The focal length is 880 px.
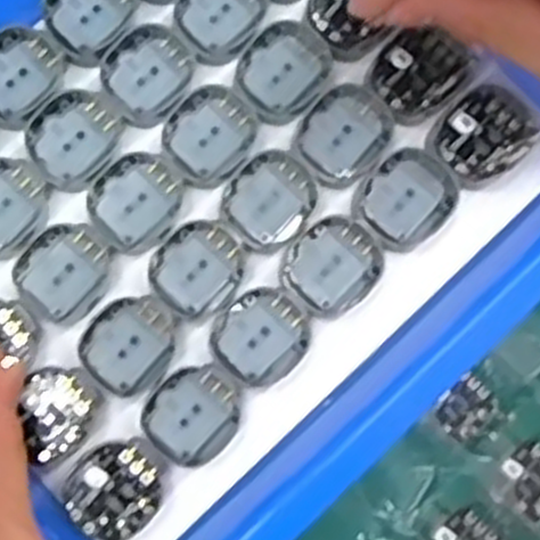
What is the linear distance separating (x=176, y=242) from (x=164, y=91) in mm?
46

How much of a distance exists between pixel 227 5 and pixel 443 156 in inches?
3.05

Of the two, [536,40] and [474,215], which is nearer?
[536,40]

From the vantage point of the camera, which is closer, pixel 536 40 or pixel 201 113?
pixel 536 40

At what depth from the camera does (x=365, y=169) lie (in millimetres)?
264

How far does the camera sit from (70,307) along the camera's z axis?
9.50 inches

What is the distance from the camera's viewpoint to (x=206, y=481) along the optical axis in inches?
9.48

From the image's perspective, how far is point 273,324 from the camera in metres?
0.250

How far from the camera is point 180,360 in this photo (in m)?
0.250

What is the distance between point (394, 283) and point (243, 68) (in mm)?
77

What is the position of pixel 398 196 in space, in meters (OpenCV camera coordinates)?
(0.036, -0.021, 0.263)

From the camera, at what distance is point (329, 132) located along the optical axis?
0.264 metres

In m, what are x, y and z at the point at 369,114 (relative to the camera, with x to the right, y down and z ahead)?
(0.028, -0.046, 0.265)

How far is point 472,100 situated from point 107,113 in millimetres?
106

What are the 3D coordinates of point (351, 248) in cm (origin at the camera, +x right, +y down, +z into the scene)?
(2.2, -0.6, 25.7)

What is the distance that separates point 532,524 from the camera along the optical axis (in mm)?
285

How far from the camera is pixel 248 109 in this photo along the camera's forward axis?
26.0 centimetres

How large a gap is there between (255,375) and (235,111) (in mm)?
77

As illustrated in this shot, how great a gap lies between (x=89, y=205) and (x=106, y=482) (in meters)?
0.078

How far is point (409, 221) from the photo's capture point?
0.261m
